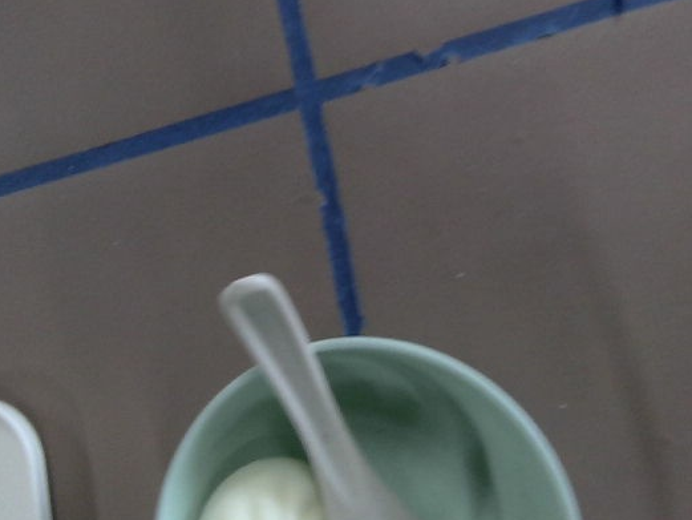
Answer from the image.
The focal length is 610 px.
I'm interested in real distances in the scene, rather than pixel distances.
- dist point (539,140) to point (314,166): 9.1 centimetres
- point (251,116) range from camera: 26.4 centimetres
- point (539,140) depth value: 23.8 centimetres
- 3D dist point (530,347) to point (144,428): 16.6 centimetres
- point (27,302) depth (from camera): 28.1 centimetres
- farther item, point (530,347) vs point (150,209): point (150,209)
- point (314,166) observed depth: 25.7 centimetres
